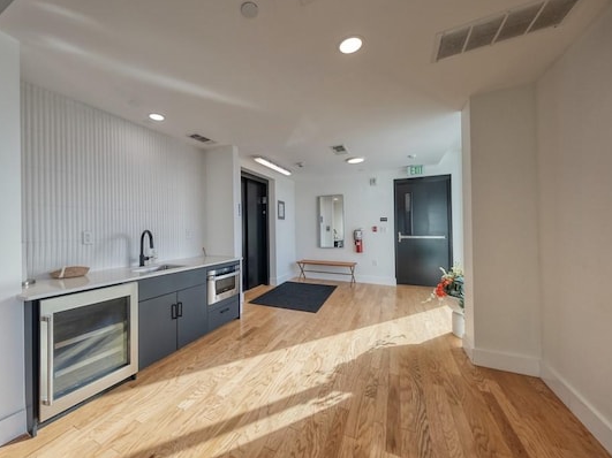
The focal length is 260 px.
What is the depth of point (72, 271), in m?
2.146
